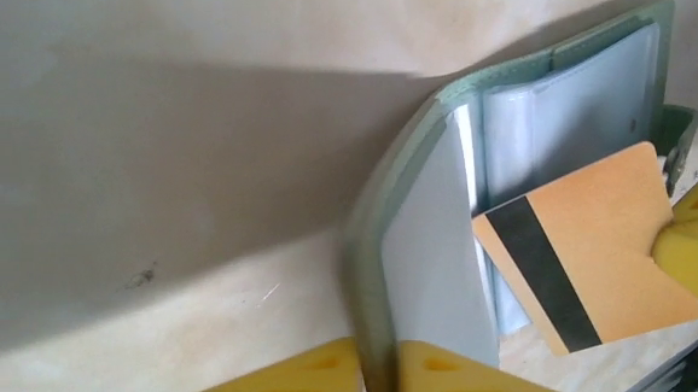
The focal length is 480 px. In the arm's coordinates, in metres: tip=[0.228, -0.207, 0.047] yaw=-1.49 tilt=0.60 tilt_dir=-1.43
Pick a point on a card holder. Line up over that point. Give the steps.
Card holder: at (423, 234)
Where the gripper would land: (303, 276)
Offset right in the picture ~ 0.027 m
Offset up in the picture ~ 0.011 m
Picture right, in the arm's axes = (cos(yaw), sin(yaw)) = (cos(-1.49), sin(-1.49)) = (0.081, -0.997)
Picture up, in the arm's axes = (-sin(yaw), cos(yaw)) = (0.997, 0.081)
Move = offset right * picture right + offset up * picture up = 0.027 * (0.081, -0.997) + 0.011 * (0.997, 0.081) = (0.013, -0.026) m
Target = tip + move = (0.228, -0.207) + (0.013, -0.026) = (0.241, -0.233) m
Length of the move = sqrt(0.013**2 + (-0.026)**2) = 0.029 m
Already lined up (within 0.02 m)? 0.029 >= 0.02, so no
